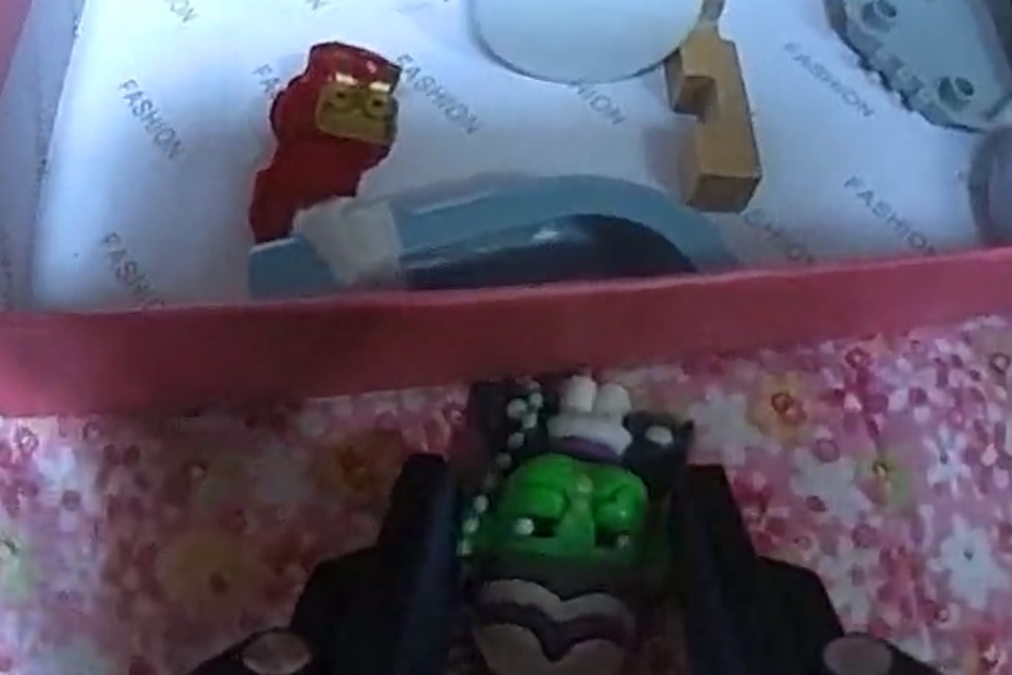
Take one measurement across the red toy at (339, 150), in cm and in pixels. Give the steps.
Actual size ≈ 1.7 cm
Edge pixels: (274, 136), (379, 160)
Size in the image = sqrt((379 - 274)^2 + (160 - 136)^2) = 108 px
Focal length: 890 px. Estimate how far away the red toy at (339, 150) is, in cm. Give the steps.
Distance from the camera = focal length * actual size / size in the image = 890 * 1.7 / 108 = 14.0 cm
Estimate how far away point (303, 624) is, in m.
0.09
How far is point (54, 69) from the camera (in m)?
0.15
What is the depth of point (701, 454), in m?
0.13
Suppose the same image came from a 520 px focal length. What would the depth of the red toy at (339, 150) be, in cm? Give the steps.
Distance from the camera = focal length * actual size / size in the image = 520 * 1.7 / 108 = 8.2 cm
